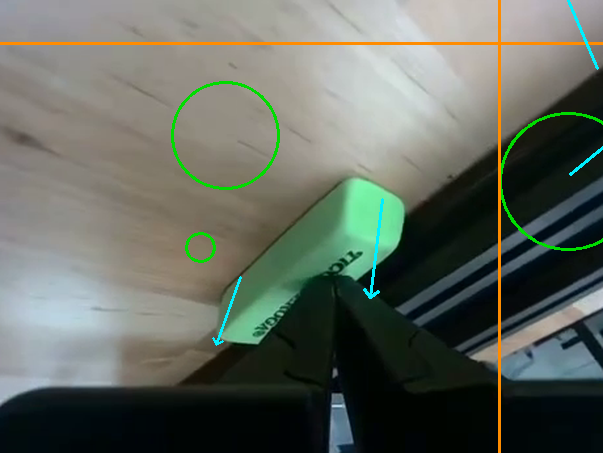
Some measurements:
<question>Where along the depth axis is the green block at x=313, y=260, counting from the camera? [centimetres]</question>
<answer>Roughly 10.1cm.</answer>
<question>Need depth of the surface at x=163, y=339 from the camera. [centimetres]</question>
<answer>12.9cm.</answer>
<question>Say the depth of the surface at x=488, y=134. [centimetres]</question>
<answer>Approximately 9.6cm.</answer>
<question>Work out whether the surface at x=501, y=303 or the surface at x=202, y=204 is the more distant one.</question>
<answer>The more distant is the surface at x=501, y=303.</answer>
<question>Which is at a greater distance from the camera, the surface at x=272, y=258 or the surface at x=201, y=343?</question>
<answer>The surface at x=201, y=343, by depth.</answer>
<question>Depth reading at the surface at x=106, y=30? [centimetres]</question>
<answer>Around 6.0cm.</answer>
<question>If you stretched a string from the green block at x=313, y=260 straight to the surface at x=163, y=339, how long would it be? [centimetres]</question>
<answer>I'd say 5.9cm.</answer>
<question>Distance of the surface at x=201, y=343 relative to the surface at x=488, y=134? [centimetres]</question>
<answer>Around 10.3cm.</answer>
